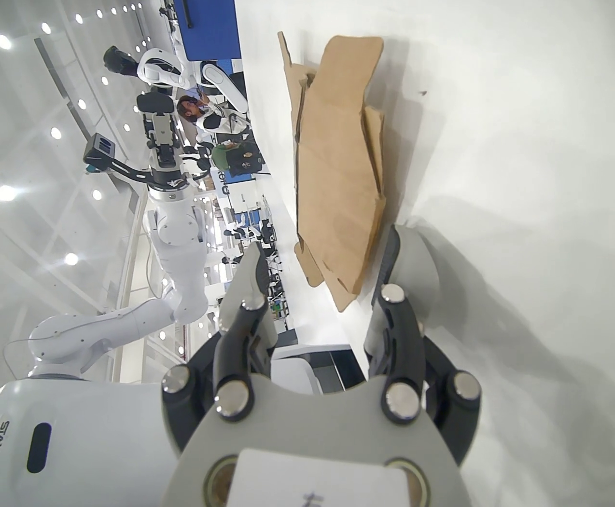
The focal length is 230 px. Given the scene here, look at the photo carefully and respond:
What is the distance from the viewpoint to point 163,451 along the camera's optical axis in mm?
374

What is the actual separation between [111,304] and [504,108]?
705.1 centimetres

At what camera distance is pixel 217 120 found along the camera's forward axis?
299.3 cm

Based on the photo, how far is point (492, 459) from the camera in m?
0.099

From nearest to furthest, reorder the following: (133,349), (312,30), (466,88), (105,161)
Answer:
(466,88), (312,30), (105,161), (133,349)

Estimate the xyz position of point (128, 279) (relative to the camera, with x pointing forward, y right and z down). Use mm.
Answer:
(5726, -4442, 649)

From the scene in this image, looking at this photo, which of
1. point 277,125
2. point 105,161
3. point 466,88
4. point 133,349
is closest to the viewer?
point 466,88

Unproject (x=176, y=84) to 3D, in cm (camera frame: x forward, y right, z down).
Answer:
(181.0, -108.7, -141.6)

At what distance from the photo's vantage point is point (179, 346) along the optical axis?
584.8 cm

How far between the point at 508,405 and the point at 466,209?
0.079 meters

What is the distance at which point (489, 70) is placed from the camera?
62 mm

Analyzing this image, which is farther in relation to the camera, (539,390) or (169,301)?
(169,301)

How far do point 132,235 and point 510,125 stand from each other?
754.0 cm

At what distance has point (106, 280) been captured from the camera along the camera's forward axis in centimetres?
521.8

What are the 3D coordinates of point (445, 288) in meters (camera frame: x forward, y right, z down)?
(0.097, 0.059, 0.015)

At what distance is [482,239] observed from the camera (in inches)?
3.13

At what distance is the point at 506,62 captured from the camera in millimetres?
57

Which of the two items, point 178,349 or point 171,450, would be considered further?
point 178,349

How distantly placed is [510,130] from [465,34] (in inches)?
1.38

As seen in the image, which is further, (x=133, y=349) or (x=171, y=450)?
(x=133, y=349)

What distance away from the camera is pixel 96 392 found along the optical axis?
1.311 feet

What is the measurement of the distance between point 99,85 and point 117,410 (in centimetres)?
766.1

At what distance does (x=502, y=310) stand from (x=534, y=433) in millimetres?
47
